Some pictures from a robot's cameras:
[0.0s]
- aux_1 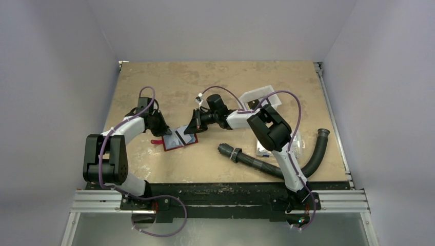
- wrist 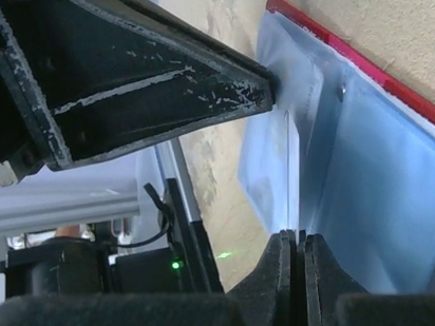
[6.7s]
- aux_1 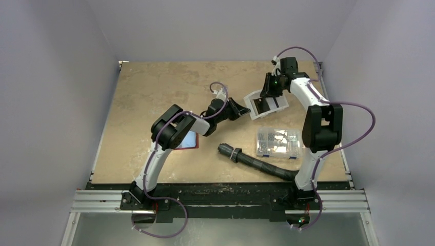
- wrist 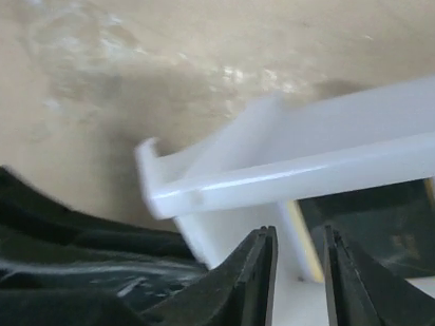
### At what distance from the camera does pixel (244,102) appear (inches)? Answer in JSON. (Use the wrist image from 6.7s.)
{"estimate_in": 9.7}

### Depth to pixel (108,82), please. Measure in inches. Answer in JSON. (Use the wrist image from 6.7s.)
{"estimate_in": 11.5}

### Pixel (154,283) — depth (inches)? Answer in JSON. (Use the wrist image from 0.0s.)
{"estimate_in": 16.8}

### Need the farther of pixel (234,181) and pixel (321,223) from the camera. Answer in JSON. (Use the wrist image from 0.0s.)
{"estimate": "pixel (234,181)"}

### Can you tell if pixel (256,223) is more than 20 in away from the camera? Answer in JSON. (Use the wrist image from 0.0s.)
{"estimate": false}

